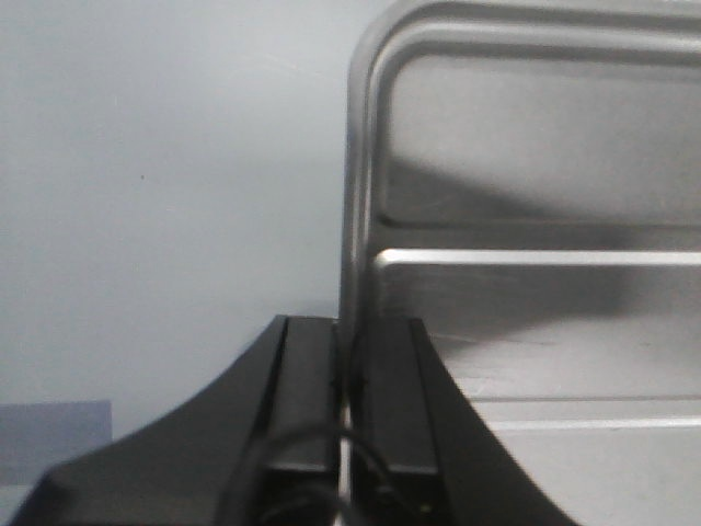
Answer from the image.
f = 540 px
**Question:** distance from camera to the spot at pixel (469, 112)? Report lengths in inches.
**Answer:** About 5.0 inches.

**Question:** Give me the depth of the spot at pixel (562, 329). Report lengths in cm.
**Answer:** About 14.0 centimeters.

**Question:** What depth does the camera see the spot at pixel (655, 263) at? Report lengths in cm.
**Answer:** About 14.0 centimeters.

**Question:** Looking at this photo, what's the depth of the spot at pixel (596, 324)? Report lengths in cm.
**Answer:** About 14.0 centimeters.

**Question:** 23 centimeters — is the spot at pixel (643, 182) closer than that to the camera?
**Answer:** Yep.

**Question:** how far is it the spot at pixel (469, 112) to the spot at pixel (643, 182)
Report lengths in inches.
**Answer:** About 1.8 inches.

